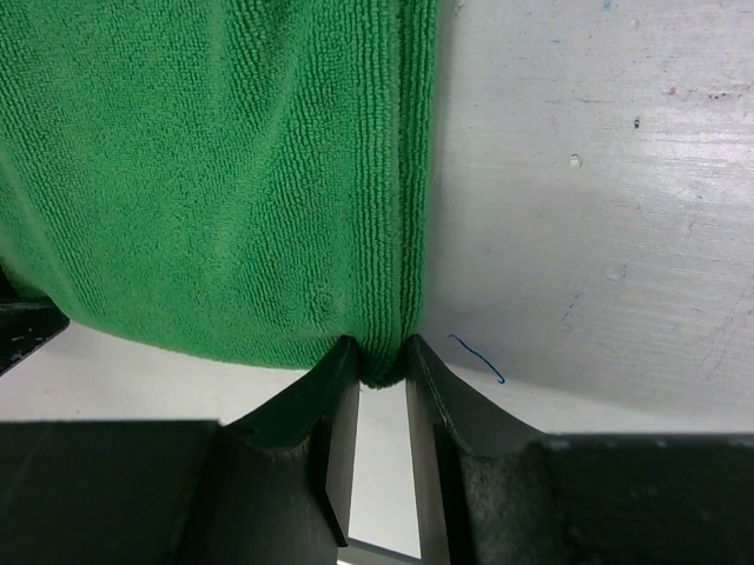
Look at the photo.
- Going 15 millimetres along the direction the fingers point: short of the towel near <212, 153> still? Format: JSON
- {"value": true}
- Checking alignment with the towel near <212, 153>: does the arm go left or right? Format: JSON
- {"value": "left"}
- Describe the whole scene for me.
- A ribbed green cloth lies over a pale, scratched surface, with a folded edge running down to a corner between two black gripper fingers. The surface has small specks and a short, curved blue mark to the right of the fingers. Part of another dark object shows at the left edge.
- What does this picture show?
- A close-up of a black two-finger gripper at the edge of a folded green cloth on a scuffed, pale surface.
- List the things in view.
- A green cloth, black gripper fingers, a pale scuffed surface with a short blue mark, and a dark object at the left edge.
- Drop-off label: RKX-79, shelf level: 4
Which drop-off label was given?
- The drop-off label is RKX-79.
